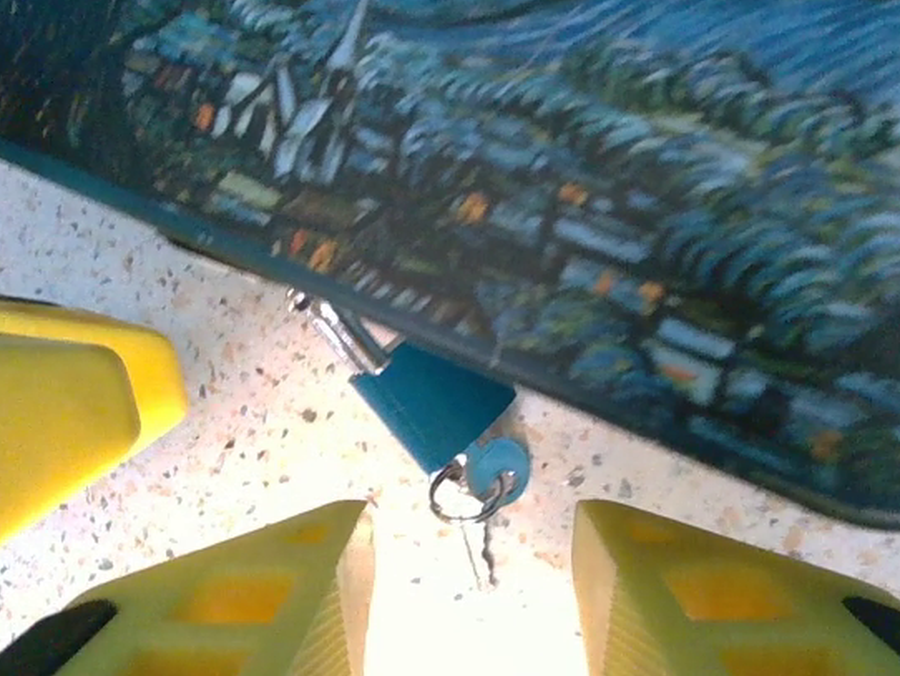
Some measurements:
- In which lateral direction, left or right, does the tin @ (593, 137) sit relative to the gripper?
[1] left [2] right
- [2]
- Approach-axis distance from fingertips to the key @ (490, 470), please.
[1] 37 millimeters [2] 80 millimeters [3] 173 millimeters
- [1]
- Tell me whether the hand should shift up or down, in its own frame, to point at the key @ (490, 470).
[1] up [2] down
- [2]
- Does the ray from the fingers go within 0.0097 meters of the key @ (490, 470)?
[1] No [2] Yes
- [1]
